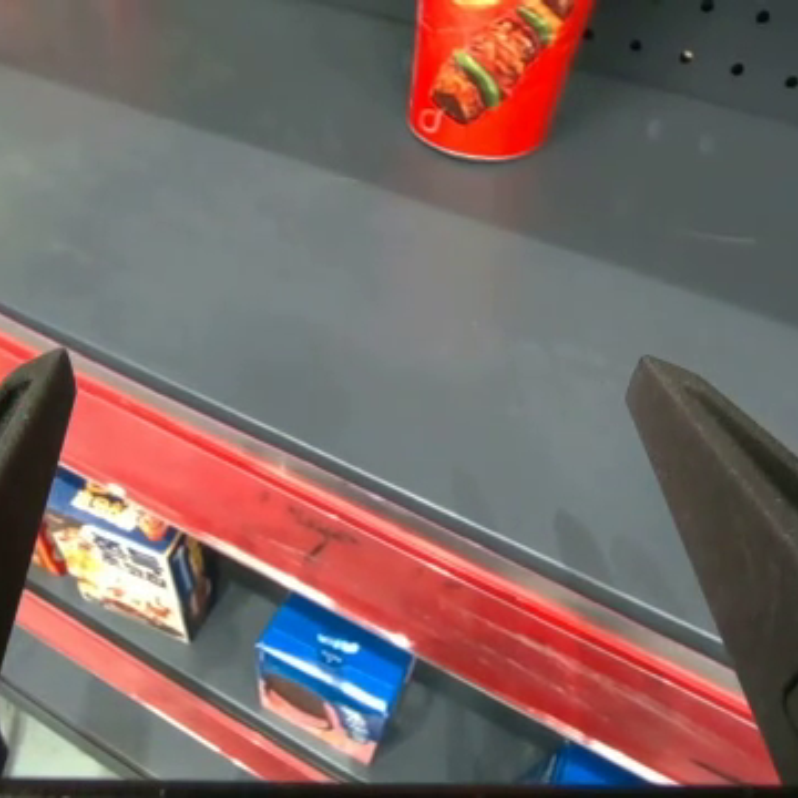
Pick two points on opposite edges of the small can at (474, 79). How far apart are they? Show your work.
Real size: about 6.9 cm
Edges: (413, 79), (564, 79)
Apparent size = 564 - 413 = 151 px
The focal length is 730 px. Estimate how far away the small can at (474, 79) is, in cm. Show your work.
Distance = focal length * real size / apparent size = 730 * 6.9 / 151 = 33.4 cm
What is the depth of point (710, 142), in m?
0.394
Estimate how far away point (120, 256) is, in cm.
31.5
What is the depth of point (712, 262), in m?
0.336
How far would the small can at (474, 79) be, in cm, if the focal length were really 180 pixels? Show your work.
Distance = focal length * real size / apparent size = 180 * 6.9 / 151 = 8.2 cm
